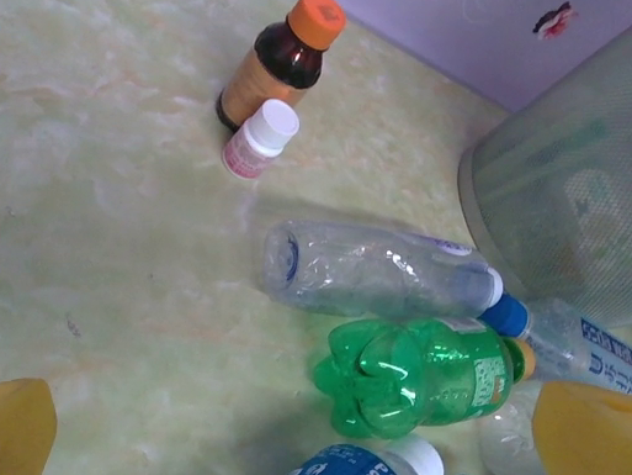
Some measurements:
From the viewpoint of this photo, the surface at (24,406) is eight centimetres away.
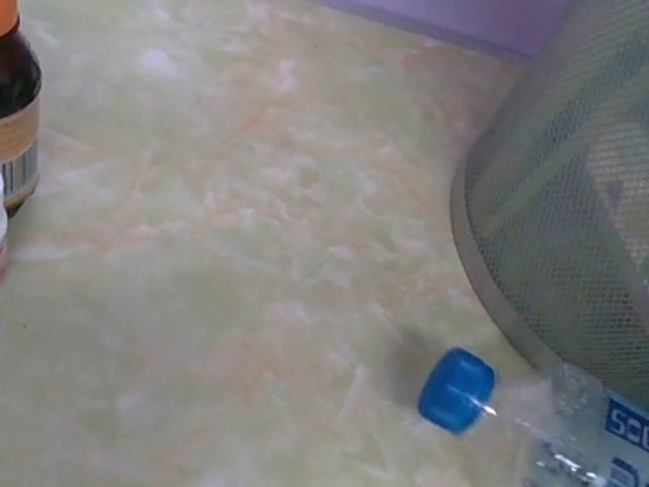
From the viewpoint of this photo, the surface at (482,417) is twenty-eight centimetres away.
